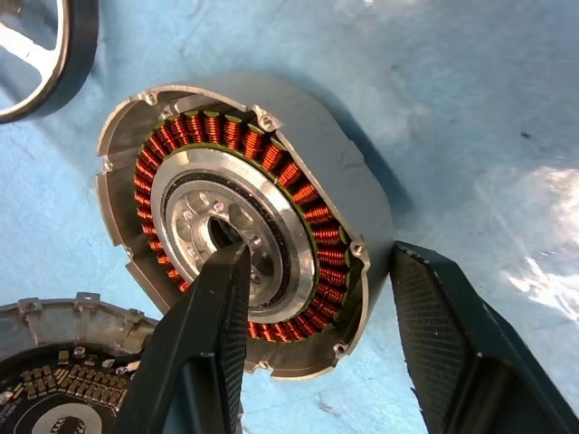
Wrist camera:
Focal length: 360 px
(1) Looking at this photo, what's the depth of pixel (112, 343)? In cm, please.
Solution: 11.7 centimeters
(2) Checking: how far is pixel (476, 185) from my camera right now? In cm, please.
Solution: 9.5 centimeters
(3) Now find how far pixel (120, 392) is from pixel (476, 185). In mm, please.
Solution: 119 millimeters
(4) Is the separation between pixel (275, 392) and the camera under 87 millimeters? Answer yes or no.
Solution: No
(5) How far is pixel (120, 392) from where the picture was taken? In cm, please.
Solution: 10.7 centimeters
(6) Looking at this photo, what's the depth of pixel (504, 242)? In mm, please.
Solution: 100 millimeters
